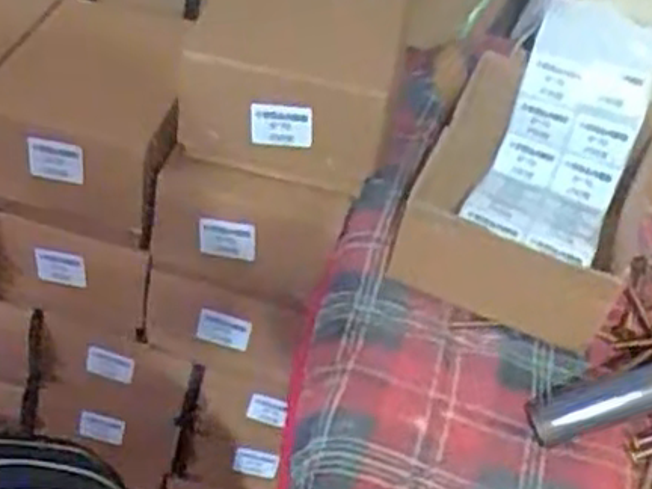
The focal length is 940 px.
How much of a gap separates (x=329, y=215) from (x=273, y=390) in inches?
6.96

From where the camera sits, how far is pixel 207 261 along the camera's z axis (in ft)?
2.218

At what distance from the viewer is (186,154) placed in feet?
2.074

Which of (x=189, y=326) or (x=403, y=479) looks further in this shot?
(x=189, y=326)

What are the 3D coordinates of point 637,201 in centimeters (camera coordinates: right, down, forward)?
(22.4, -3.1, 69.1)

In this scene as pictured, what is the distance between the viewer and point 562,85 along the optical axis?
680mm

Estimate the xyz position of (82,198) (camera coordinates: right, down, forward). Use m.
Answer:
(-0.171, -0.032, 0.656)

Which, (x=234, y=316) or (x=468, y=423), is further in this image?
(x=234, y=316)

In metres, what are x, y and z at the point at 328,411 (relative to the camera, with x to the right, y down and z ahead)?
(0.001, 0.092, 0.520)

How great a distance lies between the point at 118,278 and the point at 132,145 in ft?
0.389

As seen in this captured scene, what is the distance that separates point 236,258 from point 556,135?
0.249 meters

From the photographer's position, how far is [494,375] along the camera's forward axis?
1.854ft

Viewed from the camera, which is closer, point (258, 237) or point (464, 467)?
point (464, 467)

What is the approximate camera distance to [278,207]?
0.660 m

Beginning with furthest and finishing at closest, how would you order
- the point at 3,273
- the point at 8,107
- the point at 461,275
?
1. the point at 3,273
2. the point at 8,107
3. the point at 461,275

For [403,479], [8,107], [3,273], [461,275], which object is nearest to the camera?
[403,479]

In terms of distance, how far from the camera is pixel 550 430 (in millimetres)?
531

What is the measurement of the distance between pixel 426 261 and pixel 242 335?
19.1 centimetres

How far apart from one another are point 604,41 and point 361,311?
0.263m

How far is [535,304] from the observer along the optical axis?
1.898 feet

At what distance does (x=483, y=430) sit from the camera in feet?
1.734

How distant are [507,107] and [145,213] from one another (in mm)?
280

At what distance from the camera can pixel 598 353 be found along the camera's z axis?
0.598m
